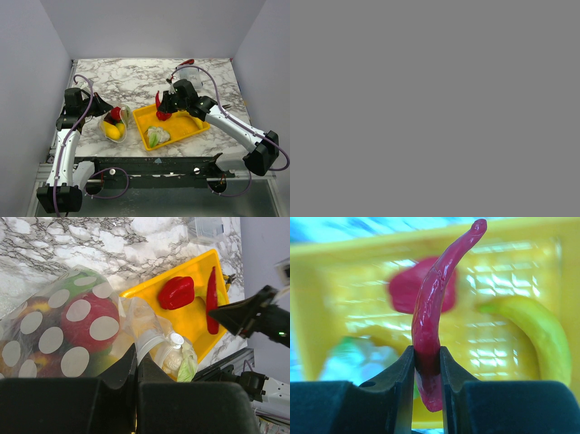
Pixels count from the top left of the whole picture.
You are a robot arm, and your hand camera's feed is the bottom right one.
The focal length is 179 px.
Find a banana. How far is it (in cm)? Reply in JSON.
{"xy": [534, 329], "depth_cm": 19.4}
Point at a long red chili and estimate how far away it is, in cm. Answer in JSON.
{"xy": [429, 307], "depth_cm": 12.0}
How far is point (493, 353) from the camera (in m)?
0.27
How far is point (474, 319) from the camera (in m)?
0.26
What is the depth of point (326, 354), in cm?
26.3
